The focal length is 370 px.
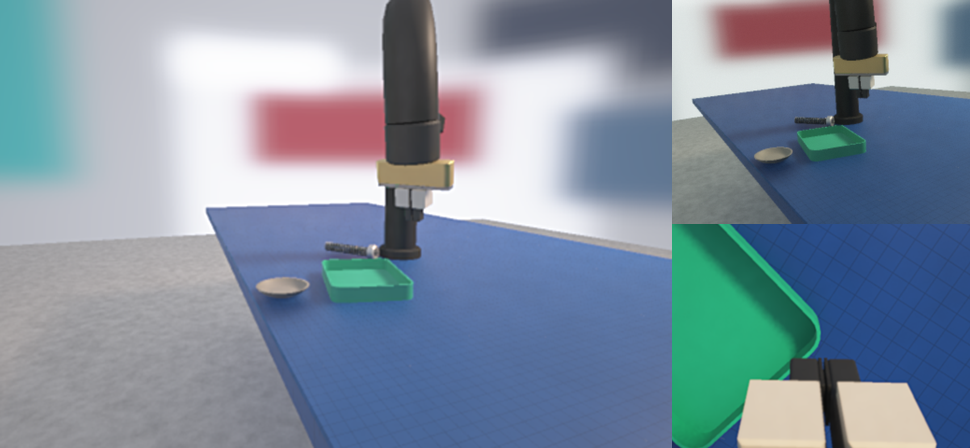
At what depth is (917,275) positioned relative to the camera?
23.8 centimetres

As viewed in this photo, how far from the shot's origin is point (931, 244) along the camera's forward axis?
0.767ft

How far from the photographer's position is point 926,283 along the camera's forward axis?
0.24m

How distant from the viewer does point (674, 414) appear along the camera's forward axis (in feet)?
0.82

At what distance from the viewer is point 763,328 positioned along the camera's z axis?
0.24 meters

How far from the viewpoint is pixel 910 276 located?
23.8 cm

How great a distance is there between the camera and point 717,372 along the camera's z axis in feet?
0.81
